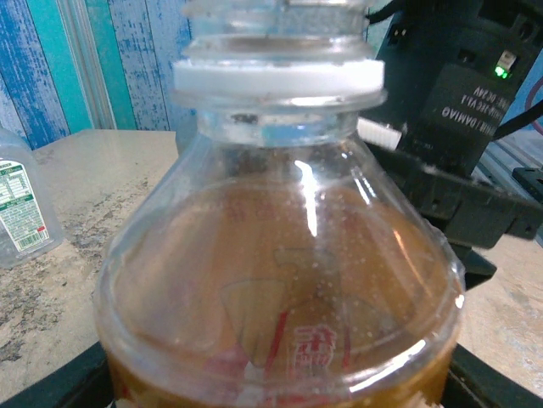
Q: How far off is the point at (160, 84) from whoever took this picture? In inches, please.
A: I'd say 27.0 inches.
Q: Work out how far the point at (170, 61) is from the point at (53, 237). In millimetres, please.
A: About 472 millimetres.
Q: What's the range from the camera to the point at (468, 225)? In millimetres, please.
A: It's 111 millimetres away.
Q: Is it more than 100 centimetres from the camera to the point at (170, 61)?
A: No
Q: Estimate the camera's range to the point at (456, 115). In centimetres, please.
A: That's 12.1 centimetres.
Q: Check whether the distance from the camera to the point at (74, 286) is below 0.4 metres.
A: Yes
